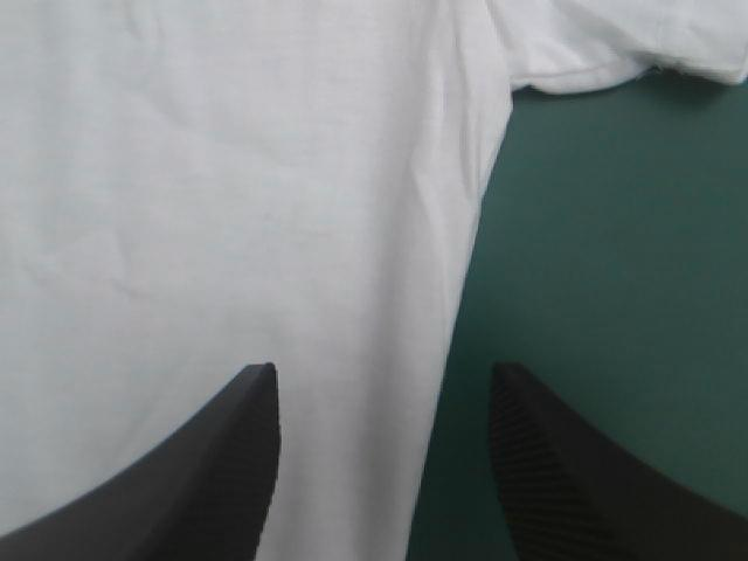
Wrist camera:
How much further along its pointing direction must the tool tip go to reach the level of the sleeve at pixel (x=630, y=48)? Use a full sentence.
In the gripper's forward direction, the gap from the tips to the sleeve at pixel (x=630, y=48) measures 8.3cm.
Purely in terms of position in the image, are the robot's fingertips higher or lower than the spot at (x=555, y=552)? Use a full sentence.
The robot's fingertips are higher in the image.
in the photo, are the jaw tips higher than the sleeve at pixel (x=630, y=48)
No.
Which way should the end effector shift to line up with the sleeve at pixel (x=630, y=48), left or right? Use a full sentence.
Relative to the end effector, the sleeve at pixel (x=630, y=48) falls on the right.
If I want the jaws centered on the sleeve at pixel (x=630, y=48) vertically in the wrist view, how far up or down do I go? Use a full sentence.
To bring the jaws onto the sleeve at pixel (x=630, y=48) vertically in the wrist view, the gripper should travel 6.9cm up.
